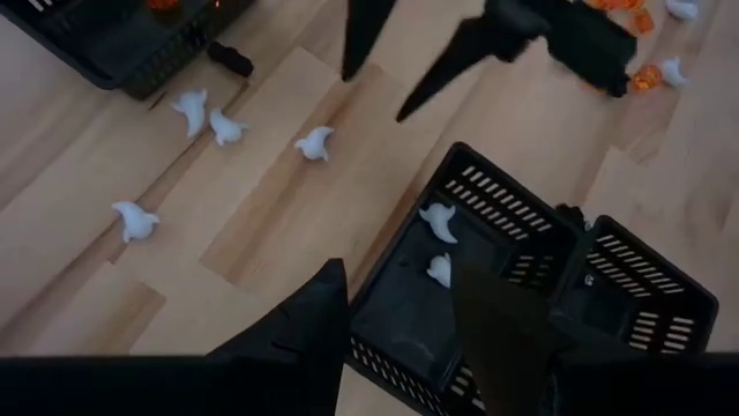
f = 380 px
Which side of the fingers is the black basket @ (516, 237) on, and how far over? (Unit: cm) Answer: Something like 10.2cm right.
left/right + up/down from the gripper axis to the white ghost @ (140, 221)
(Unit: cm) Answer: The gripper should go 16.2cm left and 3.3cm down.
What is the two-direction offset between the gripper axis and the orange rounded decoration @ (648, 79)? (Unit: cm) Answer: The gripper should go 26.1cm right and 5.4cm up.
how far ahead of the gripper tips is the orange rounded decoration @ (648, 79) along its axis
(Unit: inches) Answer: 11.5in.
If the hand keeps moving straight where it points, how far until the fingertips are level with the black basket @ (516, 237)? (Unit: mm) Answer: 170mm forward.
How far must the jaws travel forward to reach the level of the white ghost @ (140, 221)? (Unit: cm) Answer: Roughly 12.8cm.
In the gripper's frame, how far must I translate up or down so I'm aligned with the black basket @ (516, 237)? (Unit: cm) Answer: You'd move 6.3cm down.
